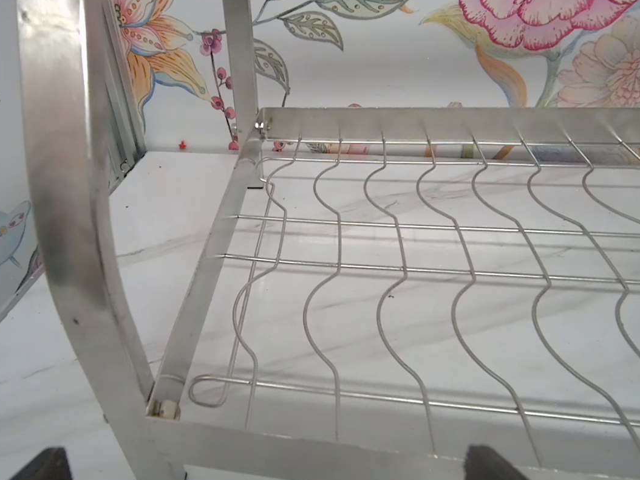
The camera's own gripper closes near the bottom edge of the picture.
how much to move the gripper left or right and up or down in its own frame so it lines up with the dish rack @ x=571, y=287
8.0 in to the right and 2.3 in down.
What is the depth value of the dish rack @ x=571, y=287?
10.6 in.
